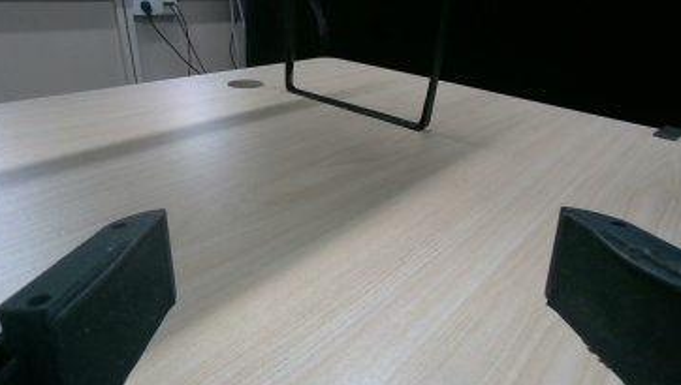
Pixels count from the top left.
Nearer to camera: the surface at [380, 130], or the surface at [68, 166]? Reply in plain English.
The surface at [68, 166] is closer to the camera.
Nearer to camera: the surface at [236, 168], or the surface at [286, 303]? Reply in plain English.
The surface at [286, 303] is closer to the camera.
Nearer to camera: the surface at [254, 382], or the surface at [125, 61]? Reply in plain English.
The surface at [254, 382] is closer to the camera.
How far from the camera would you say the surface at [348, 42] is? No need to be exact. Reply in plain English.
Maybe 54 inches.
